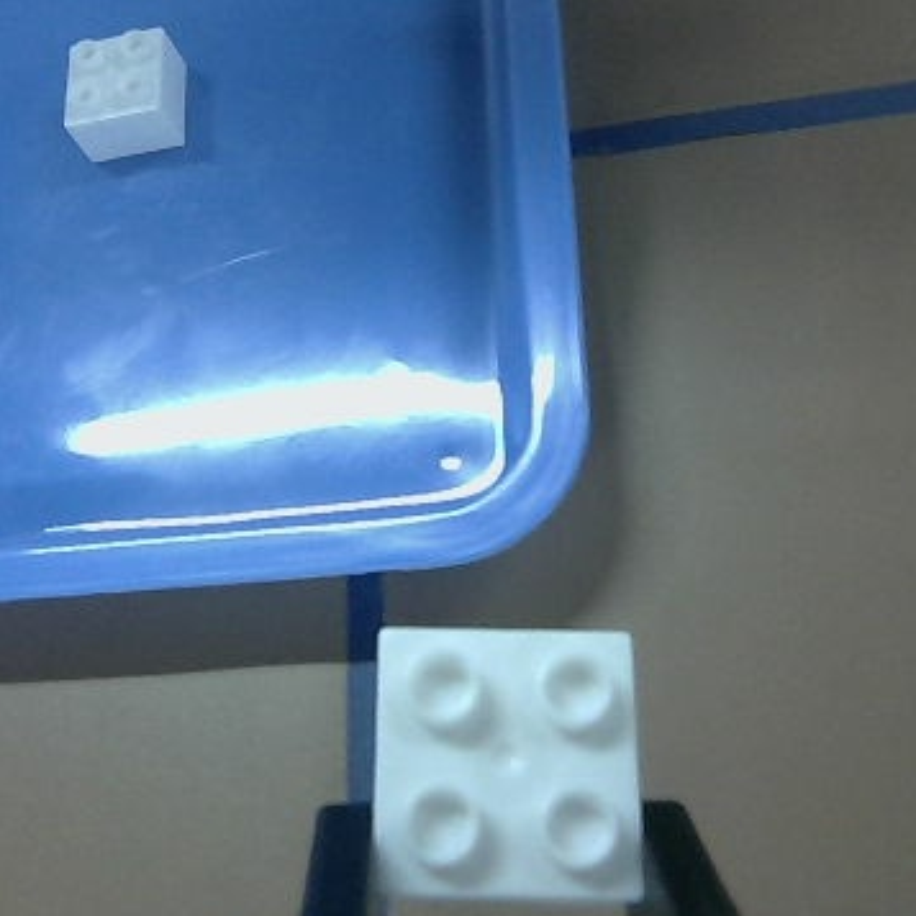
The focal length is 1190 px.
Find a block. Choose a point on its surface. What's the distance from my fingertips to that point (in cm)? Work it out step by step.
Where the fingertips would meet: at (502, 881), depth ~ 16.0 cm
Block: at (506, 788), depth ~ 14.1 cm
Ahead = object depth - fingertip depth = 14.1 - 16.0 = -1.9 cm
Right of the fingertips ~ -0.1 cm
Down from the fingertips ~ -1.8 cm
Straight-line distance = sqrt(ahead**2 + right**2 + down**2) = sqrt((-1.9)**2 + (-0.1)**2 + (-1.8)**2) = 2.6 cm
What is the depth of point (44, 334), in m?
0.362
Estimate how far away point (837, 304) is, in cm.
30.6
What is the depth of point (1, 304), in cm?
37.0
